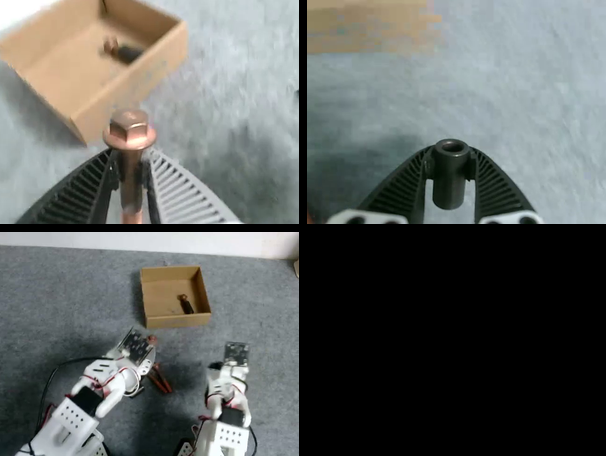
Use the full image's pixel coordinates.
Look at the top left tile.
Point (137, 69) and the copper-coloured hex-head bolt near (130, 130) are 15.6 cm apart.
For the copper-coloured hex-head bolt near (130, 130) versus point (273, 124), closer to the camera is the copper-coloured hex-head bolt near (130, 130).
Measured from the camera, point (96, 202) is 9.3 cm away.
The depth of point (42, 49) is 34.3 cm.
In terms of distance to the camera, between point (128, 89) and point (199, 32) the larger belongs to point (199, 32).
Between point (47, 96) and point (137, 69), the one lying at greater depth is point (47, 96).
